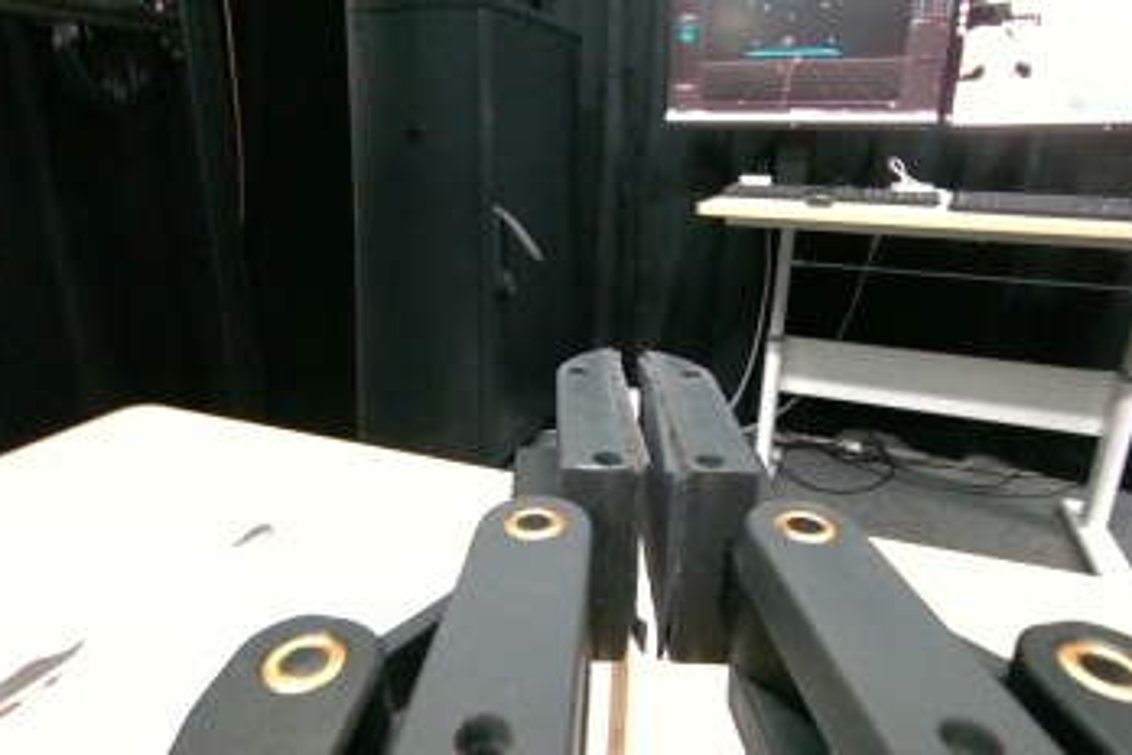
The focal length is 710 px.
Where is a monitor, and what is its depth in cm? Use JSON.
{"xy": [801, 47], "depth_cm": 155.7}
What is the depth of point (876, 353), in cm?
168.3
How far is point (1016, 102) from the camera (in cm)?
142.5
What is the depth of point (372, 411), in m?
1.599
